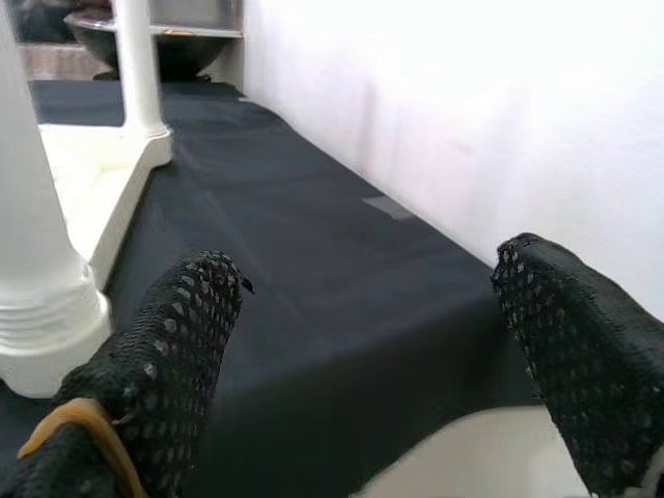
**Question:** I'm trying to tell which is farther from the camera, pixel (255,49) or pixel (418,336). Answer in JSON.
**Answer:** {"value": "pixel (255,49)"}

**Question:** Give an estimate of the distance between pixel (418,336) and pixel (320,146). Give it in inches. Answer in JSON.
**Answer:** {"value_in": 20.4}

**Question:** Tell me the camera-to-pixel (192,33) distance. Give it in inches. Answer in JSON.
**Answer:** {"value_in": 36.4}

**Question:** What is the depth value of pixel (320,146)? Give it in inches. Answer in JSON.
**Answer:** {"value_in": 31.1}

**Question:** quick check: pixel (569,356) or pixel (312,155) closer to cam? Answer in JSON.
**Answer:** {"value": "pixel (569,356)"}

